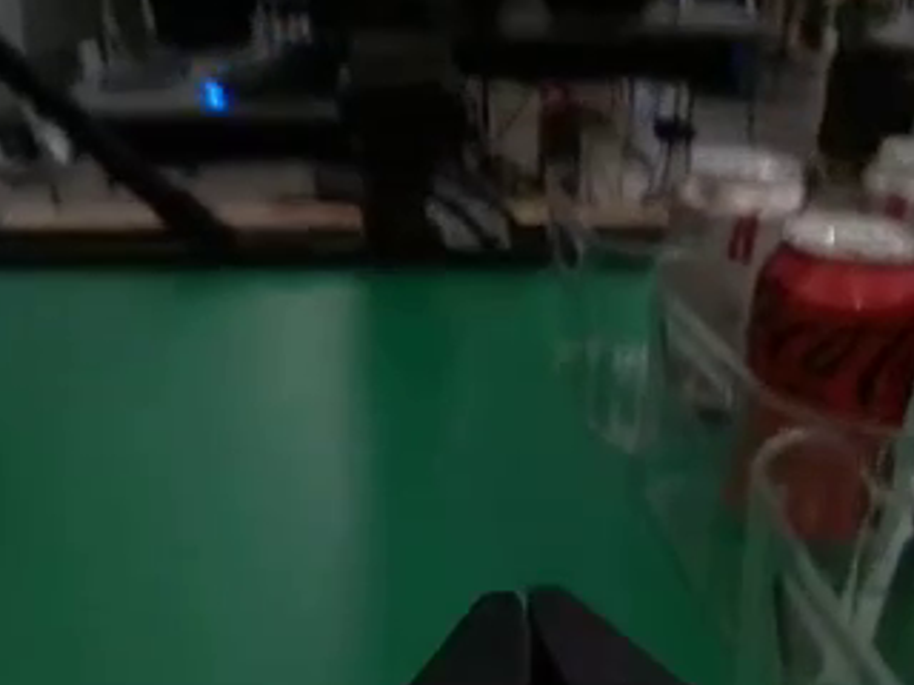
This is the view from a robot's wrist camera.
Prompt: Say whether the arm needs to shift left or right to align with the red can at (846, 283). Reply in plain English.
Response: With respect to the fingers, the red can at (846, 283) is located on the right.

Prompt: how far is the red can at (846, 283) in front of gripper along the direction its pointing
Roughly is fine. Reply in plain English.
Response: The gripper's remaining advance to be level with the red can at (846, 283) is 233 millimetres.

Prompt: Measure how far the red can at (846, 283) sits above or below the gripper's centerline in the wrist view. Roughly is fine. Reply in plain English.
Response: The up/down offset of the red can at (846, 283) from the tool axis, in the tool frame, is 3 millimetres up.

